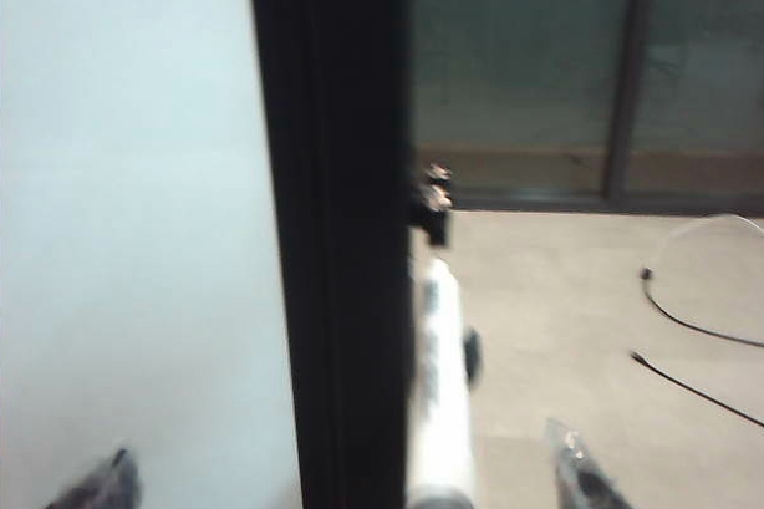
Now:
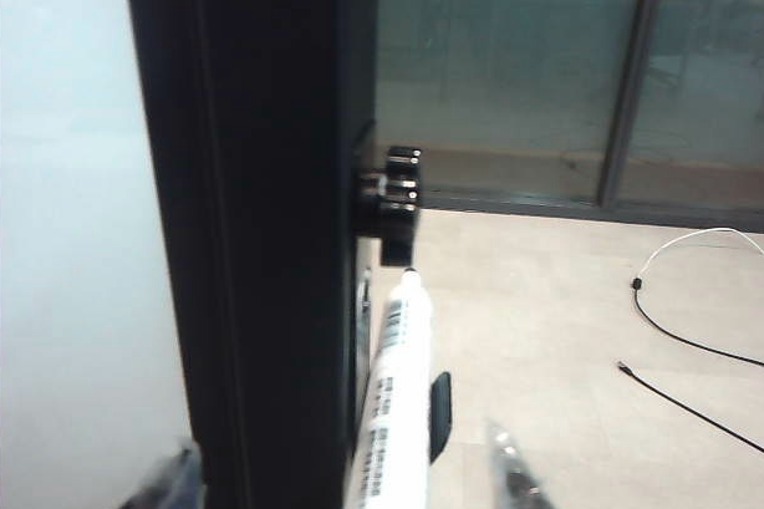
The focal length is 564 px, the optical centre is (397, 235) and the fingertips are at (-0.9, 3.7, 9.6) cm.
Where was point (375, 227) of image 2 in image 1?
[421, 216]
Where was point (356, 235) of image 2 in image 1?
[409, 225]
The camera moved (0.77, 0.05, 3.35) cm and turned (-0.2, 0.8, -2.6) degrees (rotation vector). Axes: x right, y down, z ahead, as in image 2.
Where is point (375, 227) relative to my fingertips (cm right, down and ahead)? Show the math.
Match in image 1: (421, 216)
Lens distortion: small
With the camera's turn undone = (421, 216) rotated by (0.2, -0.8, 2.6) degrees = (414, 215)
Parallax in x = 414 - 375 = 39 px
Pixels from centre = 414 - 397 = 17 px
Depth = (focal length * move right - pixels from centre * move ahead) / parallax = (564 * 0.77 - 17 * 3.35) / 39 = (434.28 - 56.95) / 39 = 377.33 / 39 = 9.7 cm
Right of the camera = (x - centre x) * depth / focal length = (375 - 397) * 9.7 / 564 = -0.4 cm
Down from the camera = (y - centre y) * depth / focal length = (227 - 235) * 9.7 / 564 = -0.1 cm
From the fingertips = (right, down, depth) - fingertips = (-0.4, -0.1, 9.7) - (-0.9, 3.7, 9.6) = (0.5, -3.8, 0.1) cm
Between the fingers? no
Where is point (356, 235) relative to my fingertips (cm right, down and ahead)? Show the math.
Match in image 1: (409, 225)
Lens distortion: small
With the camera's turn undone = (409, 225) rotated by (0.2, -0.8, 2.6) degrees = (402, 223)
Parallax in x = 402 - 356 = 46 px
Pixels from centre = 402 - 397 = 5 px
Depth = (focal length * move right - pixels from centre * move ahead) / parallax = (564 * 0.77 - 5 * 3.35) / 46 = (434.28 - 16.75) / 46 = 417.53 / 46 = 9.1 cm
Right of the camera = (x - centre x) * depth / focal length = (356 - 397) * 9.1 / 564 = -0.7 cm
Down from the camera = (y - centre y) * depth / focal length = (235 - 235) * 9.1 / 564 = 0.0 cm
From the fingertips = (right, down, depth) - fingertips = (-0.7, 0.0, 9.1) - (-0.9, 3.7, 9.6) = (0.2, -3.7, -0.5) cm
Between the fingers? no
